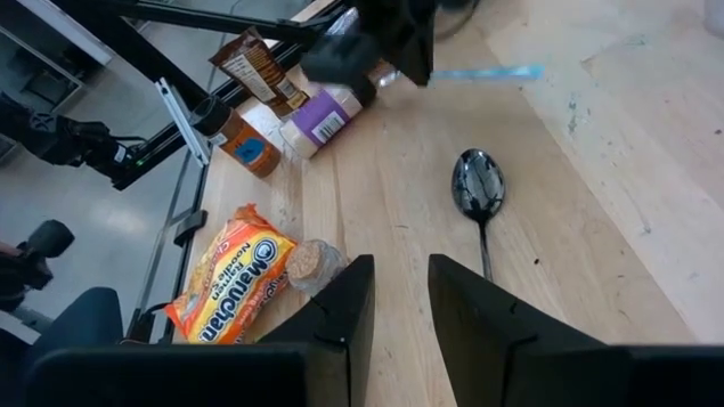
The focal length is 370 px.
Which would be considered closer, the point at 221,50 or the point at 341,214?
the point at 341,214

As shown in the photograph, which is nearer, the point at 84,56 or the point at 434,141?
the point at 434,141

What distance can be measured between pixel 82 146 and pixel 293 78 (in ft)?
1.399

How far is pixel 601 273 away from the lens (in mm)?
208

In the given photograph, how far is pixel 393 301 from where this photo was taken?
10.76 inches

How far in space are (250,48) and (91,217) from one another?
13.256ft

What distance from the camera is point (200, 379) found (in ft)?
0.117

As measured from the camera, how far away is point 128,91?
435.6cm

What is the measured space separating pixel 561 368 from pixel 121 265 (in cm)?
320.5

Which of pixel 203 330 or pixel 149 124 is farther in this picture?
pixel 149 124

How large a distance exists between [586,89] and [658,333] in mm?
180

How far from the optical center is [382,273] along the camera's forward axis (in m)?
0.292

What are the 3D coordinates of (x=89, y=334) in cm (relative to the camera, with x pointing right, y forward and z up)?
(-84.6, 113.7, -40.7)

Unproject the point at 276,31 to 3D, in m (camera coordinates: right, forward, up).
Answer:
(-0.128, 0.551, 0.257)

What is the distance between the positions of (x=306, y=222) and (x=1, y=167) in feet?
20.254

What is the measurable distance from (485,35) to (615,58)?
0.435 feet

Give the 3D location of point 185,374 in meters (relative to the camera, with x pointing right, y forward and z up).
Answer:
(-0.017, 0.035, -0.017)

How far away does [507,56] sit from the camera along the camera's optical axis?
341 millimetres

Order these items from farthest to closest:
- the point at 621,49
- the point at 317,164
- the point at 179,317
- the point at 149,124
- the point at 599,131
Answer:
1. the point at 149,124
2. the point at 317,164
3. the point at 179,317
4. the point at 621,49
5. the point at 599,131

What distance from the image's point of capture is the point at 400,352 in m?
0.250

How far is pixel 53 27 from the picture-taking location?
186.60 inches

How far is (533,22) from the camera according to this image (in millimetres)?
345

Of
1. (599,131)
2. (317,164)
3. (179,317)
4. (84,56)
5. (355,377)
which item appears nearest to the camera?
(355,377)
